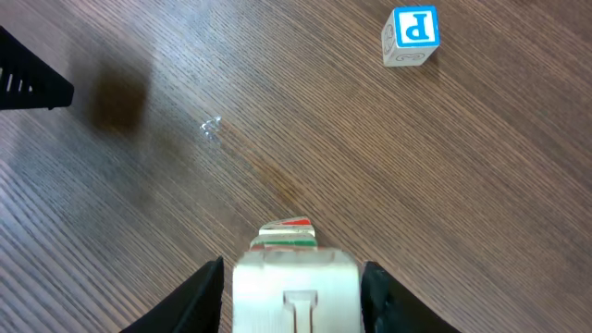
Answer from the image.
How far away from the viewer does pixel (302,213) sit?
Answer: 22.1 cm
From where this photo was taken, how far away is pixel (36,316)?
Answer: 21.4 cm
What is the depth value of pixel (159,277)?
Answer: 21.6 cm
